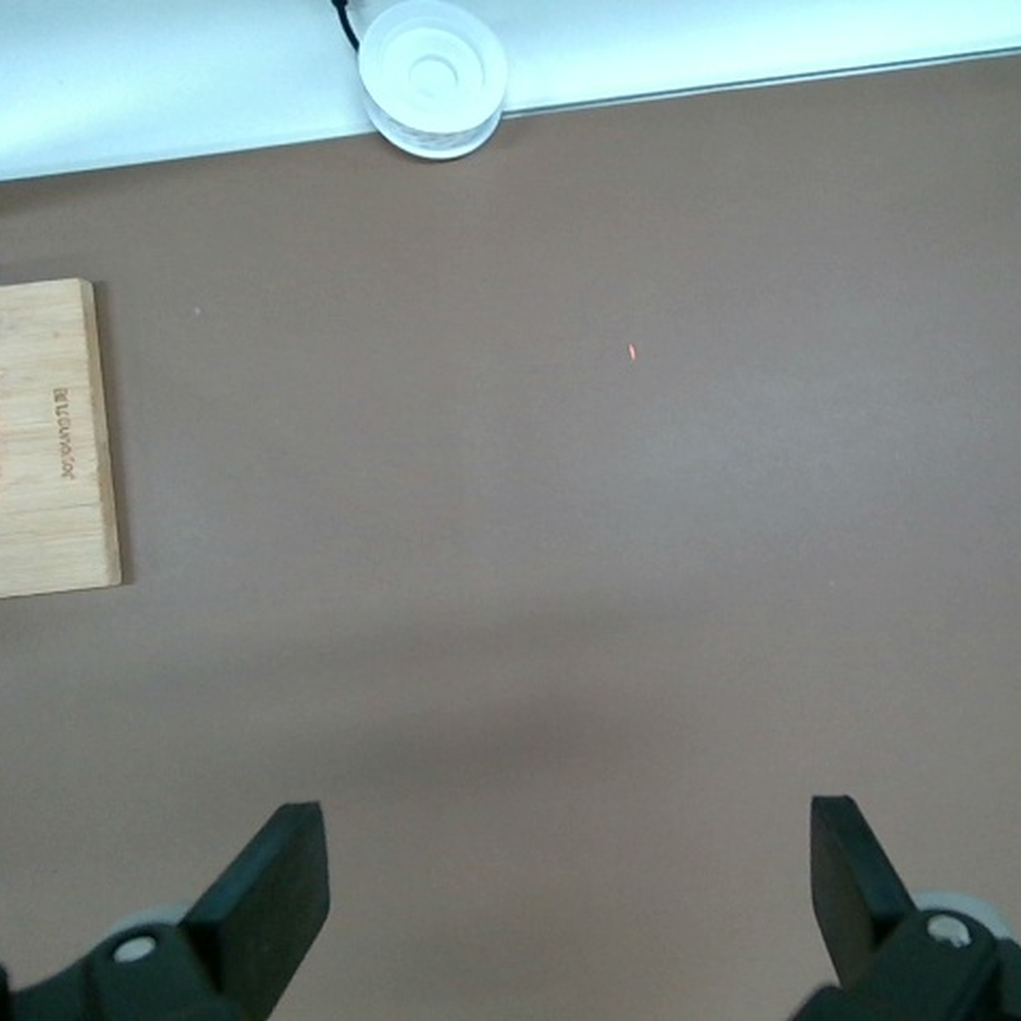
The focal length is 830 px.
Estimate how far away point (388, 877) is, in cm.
62.9
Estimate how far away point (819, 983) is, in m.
0.62
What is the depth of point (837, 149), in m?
0.63
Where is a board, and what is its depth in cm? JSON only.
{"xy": [35, 532], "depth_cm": 62.0}
